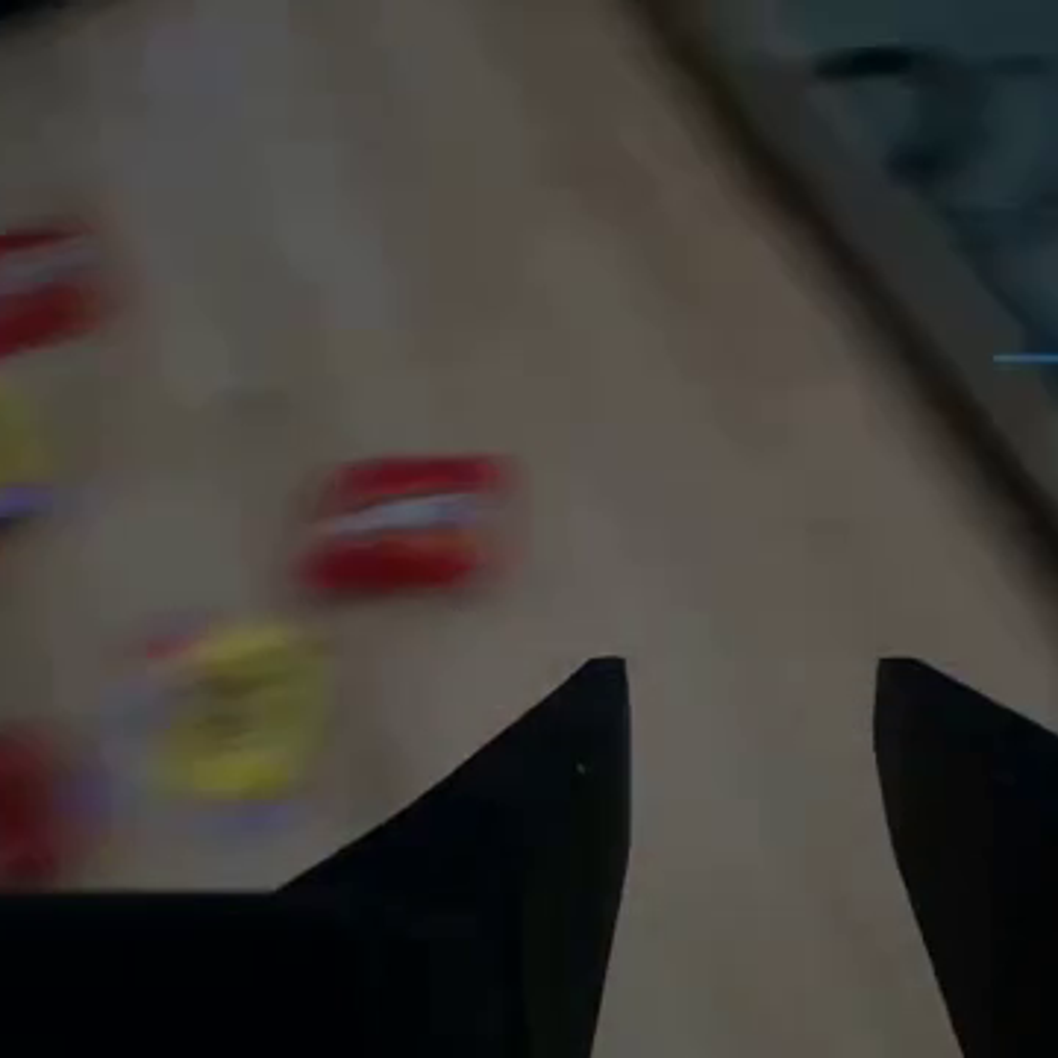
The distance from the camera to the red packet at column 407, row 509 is 40.0cm.
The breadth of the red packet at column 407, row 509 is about 8.0cm.
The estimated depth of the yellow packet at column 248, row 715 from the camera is 37.5cm.
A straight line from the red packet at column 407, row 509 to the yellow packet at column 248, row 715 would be 10.2cm long.
